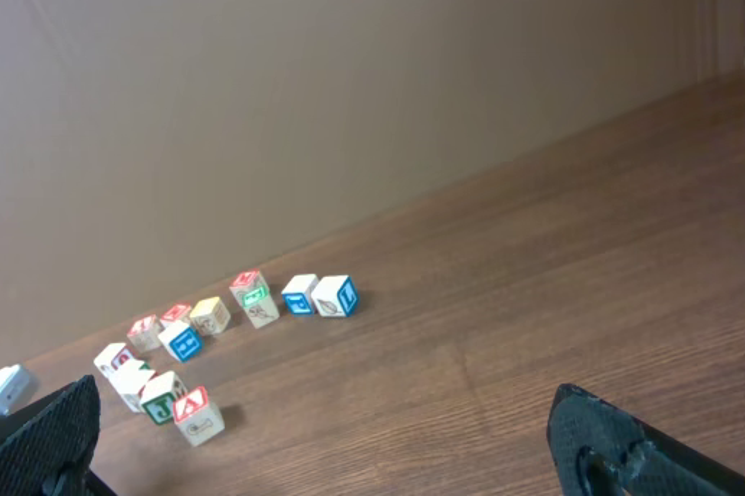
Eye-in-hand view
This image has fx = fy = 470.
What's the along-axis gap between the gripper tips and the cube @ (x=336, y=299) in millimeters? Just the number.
304
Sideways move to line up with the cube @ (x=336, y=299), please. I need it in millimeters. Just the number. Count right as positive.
+9
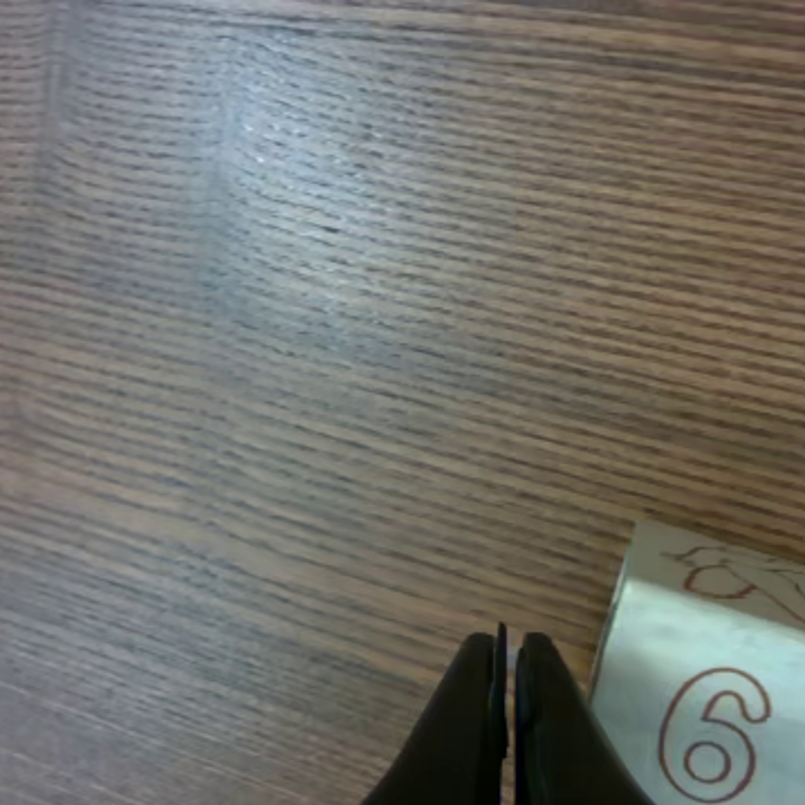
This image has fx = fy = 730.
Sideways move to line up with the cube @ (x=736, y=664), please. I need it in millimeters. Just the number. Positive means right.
+27
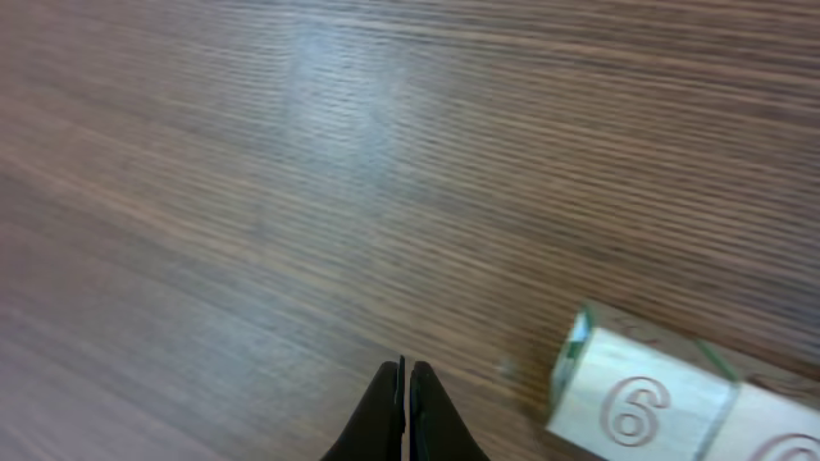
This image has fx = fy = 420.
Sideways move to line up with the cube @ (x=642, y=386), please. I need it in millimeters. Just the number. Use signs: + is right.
+54
